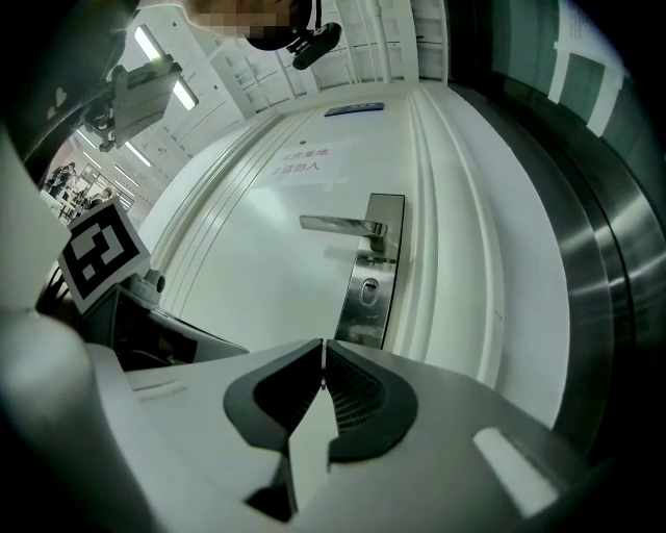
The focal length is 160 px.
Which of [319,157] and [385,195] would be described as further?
[319,157]

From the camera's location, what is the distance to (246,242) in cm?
36.7

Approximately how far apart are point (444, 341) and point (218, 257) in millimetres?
512

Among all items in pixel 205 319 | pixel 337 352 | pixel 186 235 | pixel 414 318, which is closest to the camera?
pixel 337 352

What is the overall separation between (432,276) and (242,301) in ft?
1.107

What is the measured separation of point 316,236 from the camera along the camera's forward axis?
1.005 feet

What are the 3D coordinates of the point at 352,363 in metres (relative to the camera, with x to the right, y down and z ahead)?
(0.011, 0.054, 0.076)

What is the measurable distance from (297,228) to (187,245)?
500 millimetres

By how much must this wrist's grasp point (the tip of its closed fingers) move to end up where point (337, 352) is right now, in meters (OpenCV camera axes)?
(0.011, 0.002, -0.018)

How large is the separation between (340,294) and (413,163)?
1.128 ft

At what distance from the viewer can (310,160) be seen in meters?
0.446

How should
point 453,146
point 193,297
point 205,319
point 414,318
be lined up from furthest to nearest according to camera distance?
point 193,297
point 205,319
point 453,146
point 414,318

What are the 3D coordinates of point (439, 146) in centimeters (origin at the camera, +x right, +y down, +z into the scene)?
(24.8, -26.8, 26.8)

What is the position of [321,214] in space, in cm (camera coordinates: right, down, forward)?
(-2.3, -10.3, 32.8)

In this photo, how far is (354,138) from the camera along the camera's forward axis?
443mm

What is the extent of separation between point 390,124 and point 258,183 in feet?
1.716

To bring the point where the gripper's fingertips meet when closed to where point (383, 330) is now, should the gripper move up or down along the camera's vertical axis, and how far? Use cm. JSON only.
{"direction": "down", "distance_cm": 3.7}

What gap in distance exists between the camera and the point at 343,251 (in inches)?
10.80

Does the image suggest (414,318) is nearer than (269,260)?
Yes

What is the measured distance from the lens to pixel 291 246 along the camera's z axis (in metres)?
0.315

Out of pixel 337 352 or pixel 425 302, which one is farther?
pixel 425 302

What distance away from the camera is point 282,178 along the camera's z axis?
44.5 centimetres

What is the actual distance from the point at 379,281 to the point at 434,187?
19.6 cm

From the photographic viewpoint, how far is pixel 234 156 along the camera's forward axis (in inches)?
26.42

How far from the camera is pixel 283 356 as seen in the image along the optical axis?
8.0 centimetres

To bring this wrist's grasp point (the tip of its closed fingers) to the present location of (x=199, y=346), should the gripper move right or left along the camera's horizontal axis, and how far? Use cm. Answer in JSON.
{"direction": "left", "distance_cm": 10.0}

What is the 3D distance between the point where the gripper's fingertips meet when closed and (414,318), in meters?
0.128
